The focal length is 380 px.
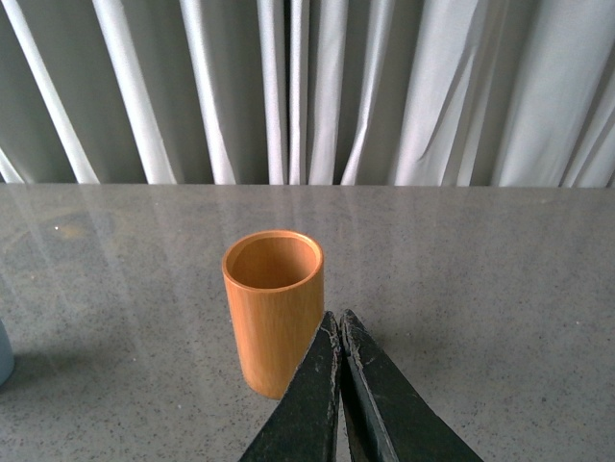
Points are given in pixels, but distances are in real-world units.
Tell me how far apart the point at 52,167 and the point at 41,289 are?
1.215ft

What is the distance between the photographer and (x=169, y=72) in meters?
0.622

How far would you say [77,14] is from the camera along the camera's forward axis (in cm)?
58.4

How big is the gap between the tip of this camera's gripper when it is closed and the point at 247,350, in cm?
23.9

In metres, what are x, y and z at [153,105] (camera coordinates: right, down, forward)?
(-0.252, -0.212, 0.621)

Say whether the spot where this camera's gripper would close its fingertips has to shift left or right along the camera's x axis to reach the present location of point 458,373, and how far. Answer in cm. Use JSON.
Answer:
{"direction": "right", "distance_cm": 13.6}

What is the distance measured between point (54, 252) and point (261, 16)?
447 mm

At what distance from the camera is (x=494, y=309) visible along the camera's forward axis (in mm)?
431

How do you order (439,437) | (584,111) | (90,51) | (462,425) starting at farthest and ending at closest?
(90,51), (584,111), (462,425), (439,437)

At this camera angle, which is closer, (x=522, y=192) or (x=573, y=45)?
(x=573, y=45)

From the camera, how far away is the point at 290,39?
22.21 inches

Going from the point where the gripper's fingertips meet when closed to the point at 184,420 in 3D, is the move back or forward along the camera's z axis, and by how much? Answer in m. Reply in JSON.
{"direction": "forward", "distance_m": 0.228}

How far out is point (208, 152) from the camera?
70.7 cm

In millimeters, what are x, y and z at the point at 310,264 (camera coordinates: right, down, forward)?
(3, 24, 322)

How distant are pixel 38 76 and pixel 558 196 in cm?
87.3

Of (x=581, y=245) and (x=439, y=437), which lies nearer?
(x=439, y=437)

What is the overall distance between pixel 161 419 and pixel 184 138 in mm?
499

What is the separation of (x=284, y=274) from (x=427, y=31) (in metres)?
0.423

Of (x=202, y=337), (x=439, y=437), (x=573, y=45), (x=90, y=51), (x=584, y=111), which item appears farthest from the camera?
(x=90, y=51)

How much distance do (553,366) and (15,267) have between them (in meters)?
0.652

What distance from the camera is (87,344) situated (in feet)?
1.308

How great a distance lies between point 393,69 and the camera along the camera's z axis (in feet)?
1.933

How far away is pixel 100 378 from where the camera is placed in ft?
1.193

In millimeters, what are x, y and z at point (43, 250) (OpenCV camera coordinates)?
(-376, 22, 541)

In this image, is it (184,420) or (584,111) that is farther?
(584,111)

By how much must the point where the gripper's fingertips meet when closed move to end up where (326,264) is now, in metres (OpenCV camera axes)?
(0.017, 0.016, 0.403)

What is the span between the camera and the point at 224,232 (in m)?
0.572
